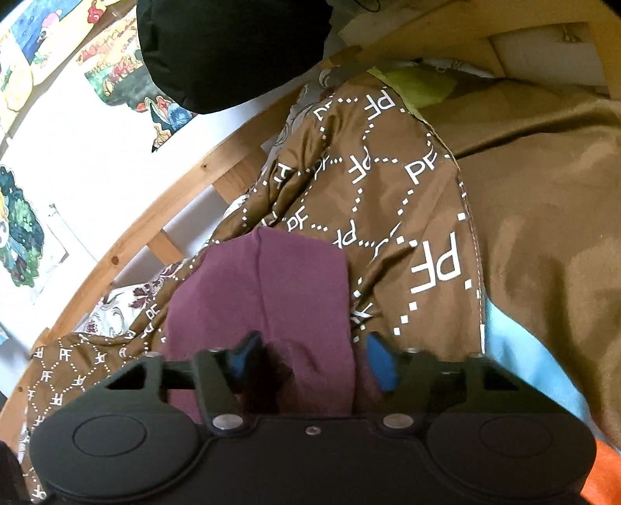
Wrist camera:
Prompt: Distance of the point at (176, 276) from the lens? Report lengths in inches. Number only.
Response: 15.1

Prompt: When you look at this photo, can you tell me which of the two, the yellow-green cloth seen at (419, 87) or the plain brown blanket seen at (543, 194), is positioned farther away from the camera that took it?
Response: yellow-green cloth

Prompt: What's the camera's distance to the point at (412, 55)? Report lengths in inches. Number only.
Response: 12.7

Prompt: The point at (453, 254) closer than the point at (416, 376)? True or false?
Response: False.

